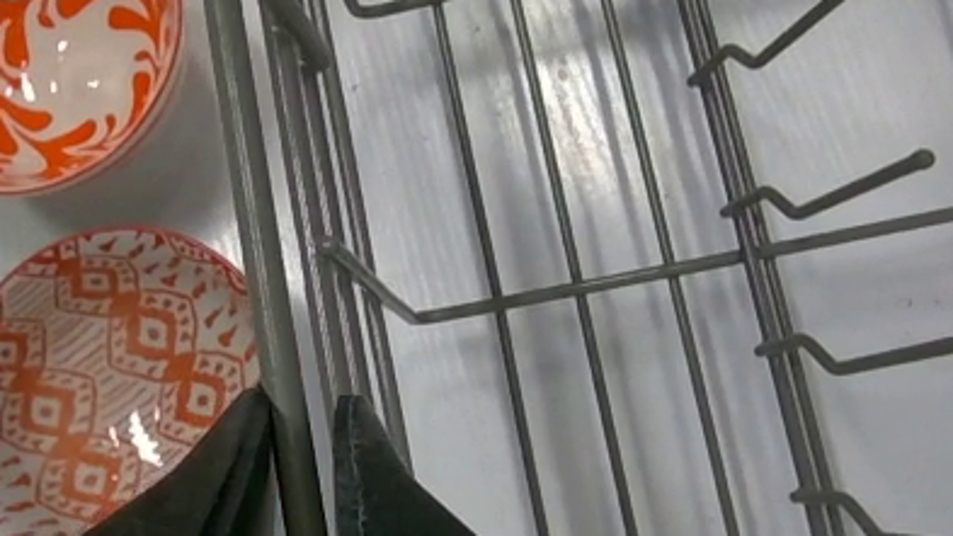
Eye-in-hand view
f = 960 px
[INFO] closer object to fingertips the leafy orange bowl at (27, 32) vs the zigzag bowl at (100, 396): The zigzag bowl.
